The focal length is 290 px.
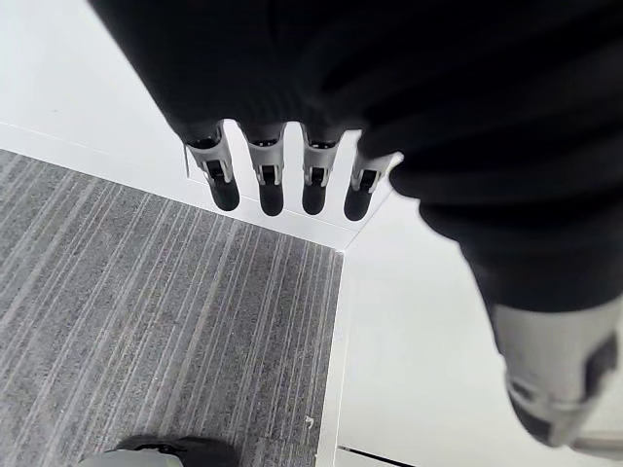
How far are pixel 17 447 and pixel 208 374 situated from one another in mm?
289

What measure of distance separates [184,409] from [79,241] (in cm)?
39.6

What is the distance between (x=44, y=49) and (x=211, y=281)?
0.455 m

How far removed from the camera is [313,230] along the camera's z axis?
0.697 metres

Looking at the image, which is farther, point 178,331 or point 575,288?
point 178,331

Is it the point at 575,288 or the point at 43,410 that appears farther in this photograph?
the point at 43,410

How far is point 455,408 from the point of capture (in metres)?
0.260

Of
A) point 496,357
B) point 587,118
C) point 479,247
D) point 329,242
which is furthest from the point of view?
point 329,242

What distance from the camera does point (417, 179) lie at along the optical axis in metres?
0.070

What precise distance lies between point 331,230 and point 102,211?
50.3 centimetres

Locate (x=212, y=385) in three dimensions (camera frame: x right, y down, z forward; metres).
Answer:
(-0.199, 0.271, 0.550)

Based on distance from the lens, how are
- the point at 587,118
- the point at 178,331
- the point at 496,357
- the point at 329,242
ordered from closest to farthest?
the point at 587,118 → the point at 496,357 → the point at 178,331 → the point at 329,242

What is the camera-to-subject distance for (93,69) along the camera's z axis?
42.9 cm

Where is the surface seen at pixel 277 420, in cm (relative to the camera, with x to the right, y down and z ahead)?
(-7.7, 33.8, 55.1)

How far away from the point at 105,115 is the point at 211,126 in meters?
0.561

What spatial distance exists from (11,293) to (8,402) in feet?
0.614

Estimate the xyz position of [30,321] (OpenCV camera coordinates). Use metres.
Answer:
(-0.510, 0.144, 0.516)

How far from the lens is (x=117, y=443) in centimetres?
47.4

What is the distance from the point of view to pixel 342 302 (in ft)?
2.182

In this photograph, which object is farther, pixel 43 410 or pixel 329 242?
pixel 329 242

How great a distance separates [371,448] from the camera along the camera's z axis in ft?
1.248

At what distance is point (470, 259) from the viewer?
0.258 ft

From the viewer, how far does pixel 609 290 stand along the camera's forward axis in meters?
0.067
